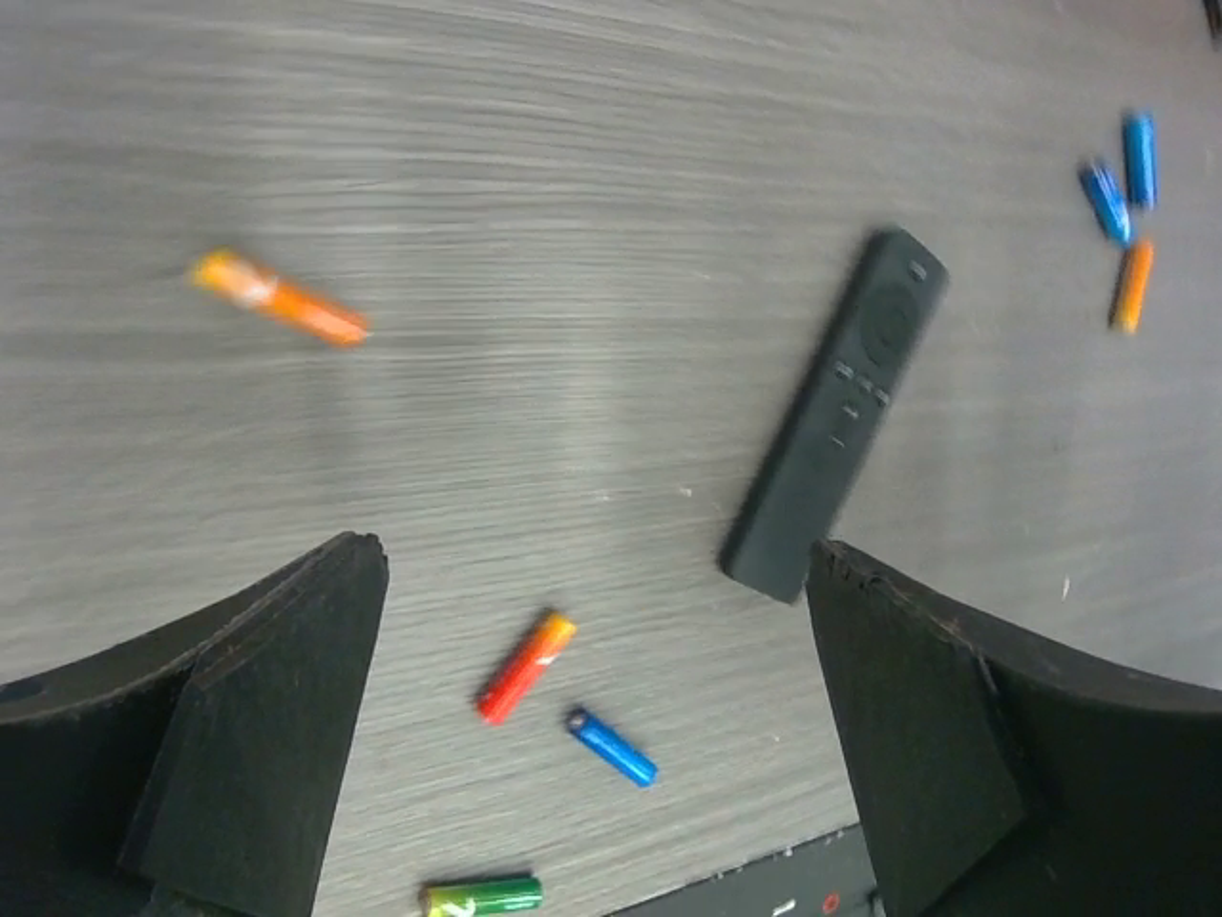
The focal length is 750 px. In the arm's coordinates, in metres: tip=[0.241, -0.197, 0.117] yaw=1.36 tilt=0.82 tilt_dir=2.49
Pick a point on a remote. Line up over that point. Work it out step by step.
Remote: pixel (825, 438)
Where the gripper would land: (464, 475)
Error right in the image ≈ 0.139 m
Error up in the image ≈ 0.005 m
Image right, in the arm's axes = (cos(yaw), sin(yaw)) = (cos(1.36), sin(1.36)) = (0.209, 0.978)
Image up, in the arm's axes = (-sin(yaw), cos(yaw)) = (-0.978, 0.209)
Move = error right × image right + error up × image up = 0.139 × (0.209, 0.978) + 0.005 × (-0.978, 0.209) = (0.024, 0.137) m
Target = tip + move = (0.241, -0.197) + (0.024, 0.137) = (0.265, -0.060) m
Length of the move = √(0.024² + 0.137²) = 0.139 m
Lined up before the move (within 0.02 m)? 0.139 ≥ 0.02, so no
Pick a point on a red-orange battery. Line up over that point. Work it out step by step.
Red-orange battery: pixel (554, 635)
Where the gripper would land: (464, 475)
Error right in the image ≈ 0.027 m
Error up in the image ≈ -0.057 m
Image right, in the arm's axes = (cos(yaw), sin(yaw)) = (cos(1.36), sin(1.36)) = (0.209, 0.978)
Image up, in the arm's axes = (-sin(yaw), cos(yaw)) = (-0.978, 0.209)
Move = error right × image right + error up × image up = 0.027 × (0.209, 0.978) + (-0.057) × (-0.978, 0.209) = (0.061, 0.014) m
Target = tip + move = (0.241, -0.197) + (0.061, 0.014) = (0.302, -0.183) m
Length of the move = √(0.061² + 0.014²) = 0.063 m
Lined up before the move (within 0.02 m)? 0.063 ≥ 0.02, so no
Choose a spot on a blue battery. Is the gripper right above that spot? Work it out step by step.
Blue battery: pixel (587, 726)
Where the gripper would land: (464, 475)
Error right in the image ≈ 0.041 m
Error up in the image ≈ -0.095 m
Image right, in the arm's axes = (cos(yaw), sin(yaw)) = (cos(1.36), sin(1.36)) = (0.209, 0.978)
Image up, in the arm's axes = (-sin(yaw), cos(yaw)) = (-0.978, 0.209)
Move = error right × image right + error up × image up = 0.041 × (0.209, 0.978) + (-0.095) × (-0.978, 0.209) = (0.101, 0.020) m
Target = tip + move = (0.241, -0.197) + (0.101, 0.020) = (0.342, -0.177) m
Length of the move = √(0.101² + 0.020²) = 0.103 m
Lined up (within 0.02 m)? 0.103 ≥ 0.02, so no
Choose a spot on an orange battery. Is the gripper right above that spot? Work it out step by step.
Orange battery: pixel (222, 272)
Where the gripper would land: (464, 475)
Error right in the image ≈ -0.066 m
Error up in the image ≈ 0.060 m
Image right, in the arm's axes = (cos(yaw), sin(yaw)) = (cos(1.36), sin(1.36)) = (0.209, 0.978)
Image up, in the arm's axes = (-sin(yaw), cos(yaw)) = (-0.978, 0.209)
Move = error right × image right + error up × image up = -0.066 × (0.209, 0.978) + 0.060 × (-0.978, 0.209) = (-0.072, -0.052) m
Target = tip + move = (0.241, -0.197) + (-0.072, -0.052) = (0.169, -0.249) m
Length of the move = √((-0.072)² + (-0.052)²) = 0.089 m
Lined up (within 0.02 m)? 0.089 ≥ 0.02, so no
